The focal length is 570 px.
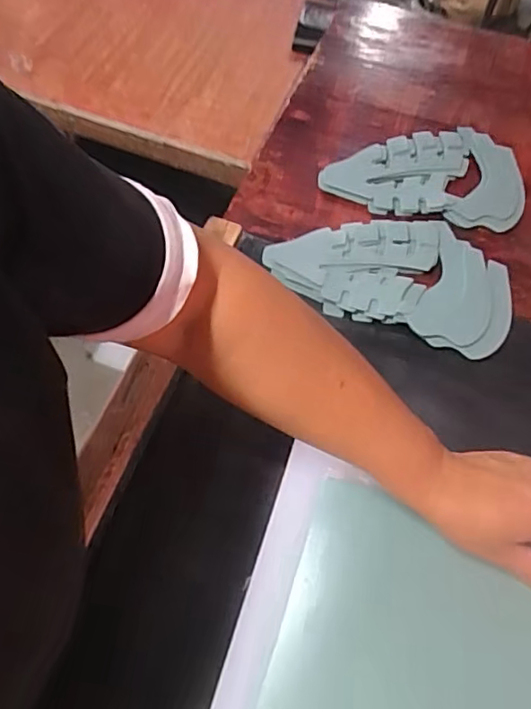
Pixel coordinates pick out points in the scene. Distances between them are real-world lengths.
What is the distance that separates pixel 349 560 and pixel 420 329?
0.675 ft

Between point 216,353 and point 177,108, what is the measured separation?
79.1 centimetres

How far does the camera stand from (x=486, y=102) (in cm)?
63.8

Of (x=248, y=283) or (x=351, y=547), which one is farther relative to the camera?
(x=351, y=547)

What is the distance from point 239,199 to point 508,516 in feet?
1.25

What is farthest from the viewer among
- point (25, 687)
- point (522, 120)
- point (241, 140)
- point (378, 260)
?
point (241, 140)

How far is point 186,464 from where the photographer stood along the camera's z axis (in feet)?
1.48

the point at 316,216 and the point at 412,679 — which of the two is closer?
the point at 412,679

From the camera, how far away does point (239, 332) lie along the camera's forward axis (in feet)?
1.10

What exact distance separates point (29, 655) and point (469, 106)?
2.145ft

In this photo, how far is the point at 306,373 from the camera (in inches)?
13.52

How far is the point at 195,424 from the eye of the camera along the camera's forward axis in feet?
1.48

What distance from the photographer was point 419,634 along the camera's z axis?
367mm

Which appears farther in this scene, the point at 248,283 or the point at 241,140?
the point at 241,140

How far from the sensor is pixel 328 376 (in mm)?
347

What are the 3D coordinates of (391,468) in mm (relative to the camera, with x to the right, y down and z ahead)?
(79, 71, 361)

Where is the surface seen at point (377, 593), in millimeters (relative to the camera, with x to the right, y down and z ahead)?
(73, 156, 378)

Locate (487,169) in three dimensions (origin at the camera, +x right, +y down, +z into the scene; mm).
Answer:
(230, -192, 587)

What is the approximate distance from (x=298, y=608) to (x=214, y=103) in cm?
84.2

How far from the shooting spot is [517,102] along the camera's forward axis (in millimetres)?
640

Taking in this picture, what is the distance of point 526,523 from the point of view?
14.07 inches

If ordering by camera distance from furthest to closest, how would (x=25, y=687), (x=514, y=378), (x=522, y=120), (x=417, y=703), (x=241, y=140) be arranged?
(x=241, y=140), (x=522, y=120), (x=514, y=378), (x=417, y=703), (x=25, y=687)

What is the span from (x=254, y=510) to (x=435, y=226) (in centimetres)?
32.5
